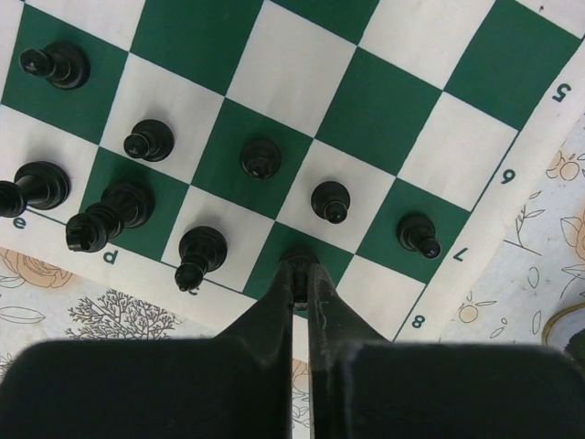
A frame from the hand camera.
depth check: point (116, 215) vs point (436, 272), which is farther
point (436, 272)
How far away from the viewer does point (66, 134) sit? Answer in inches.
6.0 inches
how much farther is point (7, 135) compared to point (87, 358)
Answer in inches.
4.7 inches
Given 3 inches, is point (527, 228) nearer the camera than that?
no
